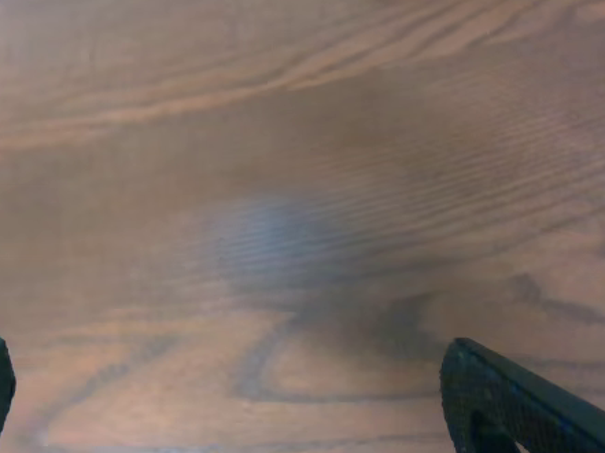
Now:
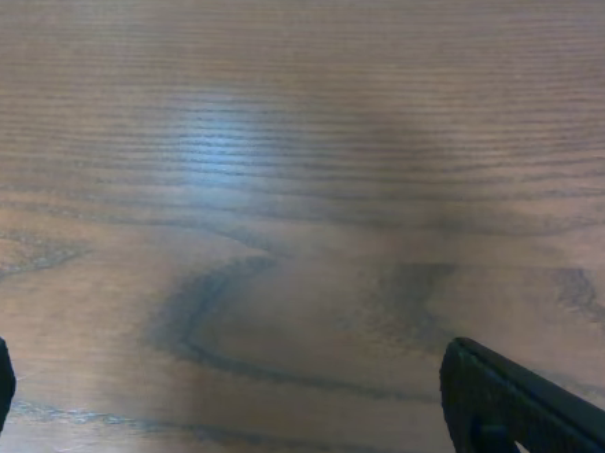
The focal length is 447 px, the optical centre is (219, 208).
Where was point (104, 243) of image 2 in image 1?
[186, 331]
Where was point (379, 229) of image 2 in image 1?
[371, 278]
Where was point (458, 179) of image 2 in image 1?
[423, 225]
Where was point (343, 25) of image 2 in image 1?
[316, 123]
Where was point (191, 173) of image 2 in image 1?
[232, 267]
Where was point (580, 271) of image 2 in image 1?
[526, 275]
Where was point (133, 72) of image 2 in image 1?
[174, 200]
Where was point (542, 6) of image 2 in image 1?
[465, 66]
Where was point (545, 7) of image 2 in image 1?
[468, 66]
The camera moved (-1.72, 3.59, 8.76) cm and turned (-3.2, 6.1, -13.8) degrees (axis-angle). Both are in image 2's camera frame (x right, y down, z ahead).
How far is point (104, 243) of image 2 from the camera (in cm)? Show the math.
In image 1: (186, 331)
Lens distortion: small
Corrected for the turn = (186, 331) rotated by (3.2, -6.1, 13.8) degrees = (113, 289)
Shift in y = 289 − 243 = 46 px
Pixels from centre = 289 − 208 = 81 px
Depth = (focal length × move down − pixels from centre × move ahead) / shift = (447 × 3.59 − 81 × 8.76) / 46 = (1604.73 − 709.56) / 46 = 895.17 / 46 = 19.5 cm
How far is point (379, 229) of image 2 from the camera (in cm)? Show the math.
In image 1: (371, 278)
Lens distortion: small
Corrected for the turn = (371, 278) rotated by (3.2, -6.1, 13.8) degrees = (302, 279)
Shift in x = 302 − 379 = -77 px
Pixels from centre = 302 − 219 = 83 px
Depth = (focal length × move right − pixels from centre × move ahead) / shift = (447 × (-1.72) − 83 × 8.76) / (-77) = (-768.84 − 727.08) / (-77) = -1495.92 / (-77) = 19.4 cm
